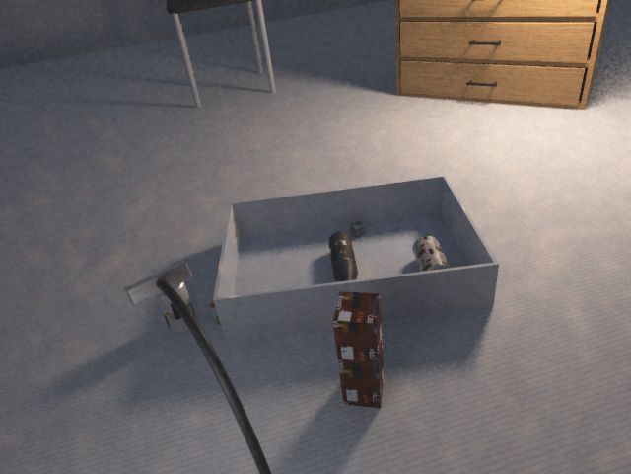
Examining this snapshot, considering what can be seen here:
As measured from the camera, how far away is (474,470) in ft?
2.577

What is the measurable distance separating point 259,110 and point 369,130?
0.607 m

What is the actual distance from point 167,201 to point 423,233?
2.834ft

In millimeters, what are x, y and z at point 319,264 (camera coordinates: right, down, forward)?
(12, 71, 1267)

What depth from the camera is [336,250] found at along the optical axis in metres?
1.212

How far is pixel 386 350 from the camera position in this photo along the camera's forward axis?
1010 millimetres

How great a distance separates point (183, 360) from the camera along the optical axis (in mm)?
1049

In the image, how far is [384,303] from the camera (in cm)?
105.2

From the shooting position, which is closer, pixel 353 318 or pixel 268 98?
pixel 353 318

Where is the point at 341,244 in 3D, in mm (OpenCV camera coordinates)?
(66, 19, 1225)

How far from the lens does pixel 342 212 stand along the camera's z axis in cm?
137.8

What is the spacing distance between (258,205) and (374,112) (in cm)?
96.3

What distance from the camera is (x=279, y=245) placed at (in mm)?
1356

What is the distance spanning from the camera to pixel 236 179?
172.3 centimetres

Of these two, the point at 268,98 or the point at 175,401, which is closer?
the point at 175,401

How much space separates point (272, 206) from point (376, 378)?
0.642 m

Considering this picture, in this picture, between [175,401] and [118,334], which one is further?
[118,334]

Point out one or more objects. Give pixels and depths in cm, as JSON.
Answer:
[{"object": "can", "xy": [429, 254], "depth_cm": 114.5}, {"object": "box", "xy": [359, 348], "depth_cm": 81.5}, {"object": "bottle", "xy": [342, 257], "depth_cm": 118.1}]
